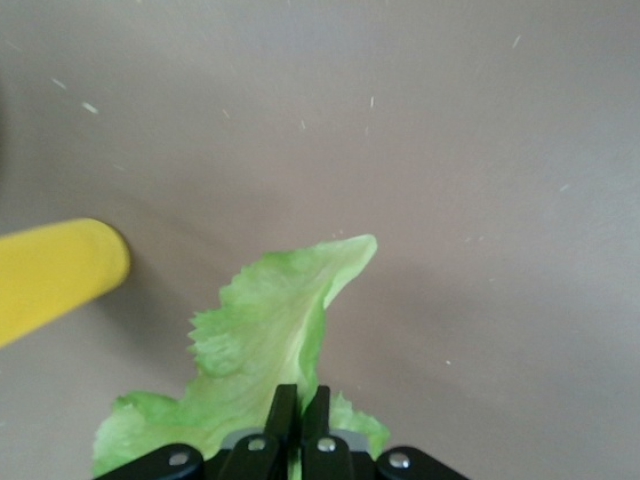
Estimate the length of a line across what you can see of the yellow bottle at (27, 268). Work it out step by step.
Real span ~ 4.6 cm
Edge pixels: (9, 234), (53, 318)
Span in the image = sqrt((53 - 9)**2 + (318 - 234)**2) = 95 px
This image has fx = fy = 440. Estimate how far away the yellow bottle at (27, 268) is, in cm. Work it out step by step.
Depth = focal length * real span / span in the image = 440 * 4.6 / 95 = 21.3 cm
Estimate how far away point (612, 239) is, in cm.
24.2
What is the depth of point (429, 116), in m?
0.24
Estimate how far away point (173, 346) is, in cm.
28.7
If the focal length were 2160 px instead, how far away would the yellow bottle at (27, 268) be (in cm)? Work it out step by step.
Depth = focal length * real span / span in the image = 2160 * 4.6 / 95 = 104.6 cm
